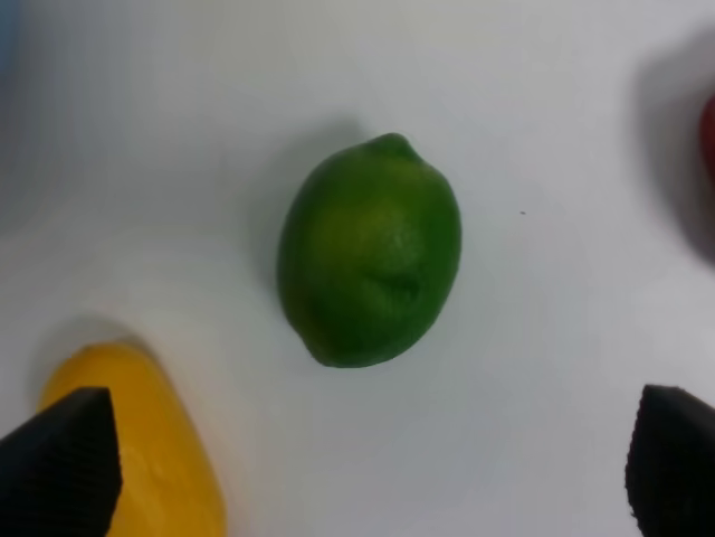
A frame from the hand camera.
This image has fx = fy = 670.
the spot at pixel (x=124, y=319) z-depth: 29.1 centimeters
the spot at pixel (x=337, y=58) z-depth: 26.6 centimeters
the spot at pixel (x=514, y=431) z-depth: 28.5 centimeters
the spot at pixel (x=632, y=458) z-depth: 12.0 centimeters
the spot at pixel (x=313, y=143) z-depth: 27.2 centimeters
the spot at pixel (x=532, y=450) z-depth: 28.6 centimeters
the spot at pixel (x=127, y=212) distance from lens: 28.3 centimeters
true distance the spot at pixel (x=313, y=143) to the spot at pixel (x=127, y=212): 8.3 centimeters
